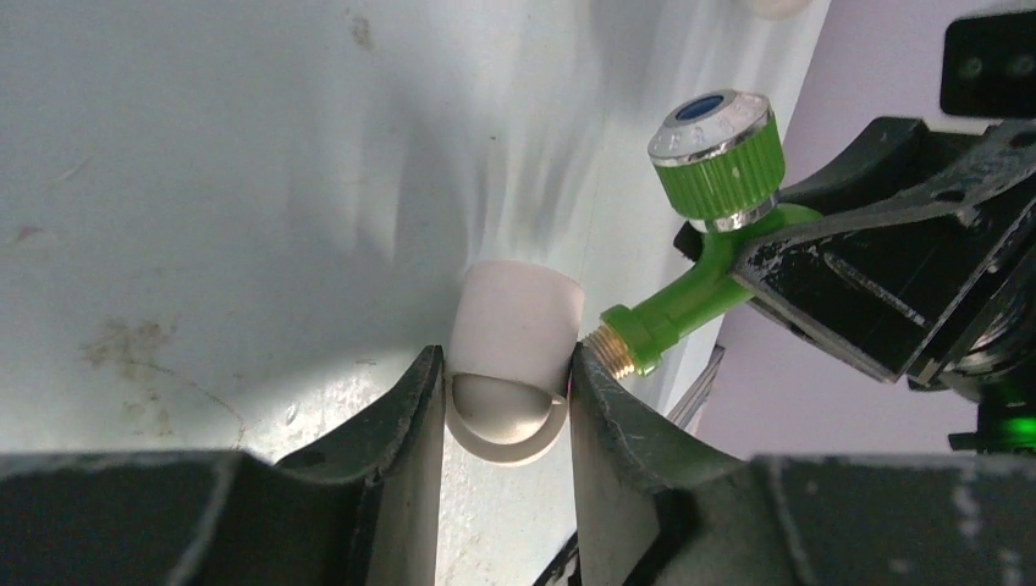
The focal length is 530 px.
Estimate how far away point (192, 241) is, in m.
0.09
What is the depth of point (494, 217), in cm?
16.2
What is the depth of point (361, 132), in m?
0.11
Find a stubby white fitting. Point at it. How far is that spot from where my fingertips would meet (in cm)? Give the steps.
Where the fingertips would meet: at (513, 356), depth: about 14.9 cm
Stubby white fitting: at (519, 311), depth: about 12.8 cm
Forward = object depth - fingertip depth = 12.8 - 14.9 = -2.1 cm
Right of the fingertips: about 0.2 cm
Down from the fingertips: about -1.3 cm
Total distance = sqrt(forward^2 + right^2 + down^2) = sqrt((-2.1)^2 + 0.2^2 + (-1.3)^2) = 2.5 cm
